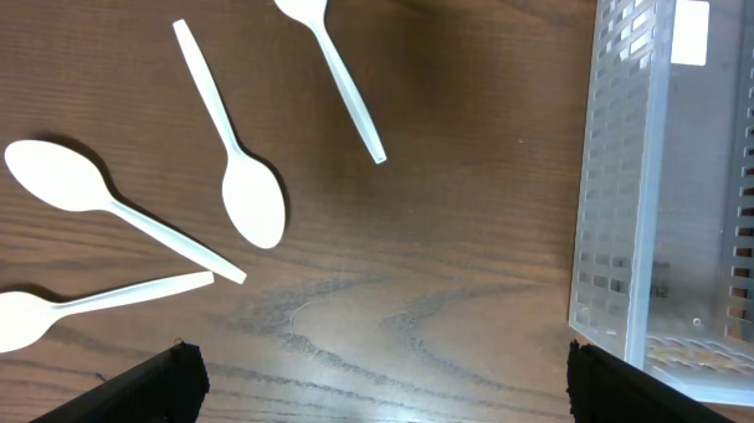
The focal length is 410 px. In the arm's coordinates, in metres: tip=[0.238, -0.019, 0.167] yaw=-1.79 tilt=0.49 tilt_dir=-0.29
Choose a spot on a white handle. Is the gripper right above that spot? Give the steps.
White handle: pixel (168, 236)
Going straight down, the gripper lands at: (372, 281)
Offset right in the image ≈ -0.140 m
Offset up in the image ≈ 0.030 m
Image right, in the arm's axes = (cos(yaw), sin(yaw)) = (cos(-1.79), sin(-1.79)) = (-0.217, -0.976)
Image up, in the arm's axes = (-sin(yaw), cos(yaw)) = (0.976, -0.217)
Move = offset right · image right + offset up · image up = -0.140 · (-0.217, -0.976) + 0.030 · (0.976, -0.217) = (0.060, 0.130) m
New position = tip + move = (0.238, -0.019) + (0.060, 0.130) = (0.298, 0.111) m
Distance to move = √(0.060² + 0.130²) = 0.143 m
Lined up (within 0.02 m)? 0.143 ≥ 0.02, so no
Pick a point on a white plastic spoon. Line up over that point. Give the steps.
White plastic spoon: pixel (19, 315)
Going straight down, the gripper lands at: (372, 281)
Offset right in the image ≈ -0.238 m
Offset up in the image ≈ -0.024 m
Image right, in the arm's axes = (cos(yaw), sin(yaw)) = (cos(-1.79), sin(-1.79)) = (-0.217, -0.976)
Image up, in the arm's axes = (-sin(yaw), cos(yaw)) = (0.976, -0.217)
Move = offset right · image right + offset up · image up = -0.238 · (-0.217, -0.976) + (-0.024) · (0.976, -0.217) = (0.028, 0.237) m
New position = tip + move = (0.238, -0.019) + (0.028, 0.237) = (0.266, 0.218) m
Distance to move = √(0.028² + 0.237²) = 0.239 m
Lined up to begin with (within 0.02 m)? 0.239 ≥ 0.02, so no
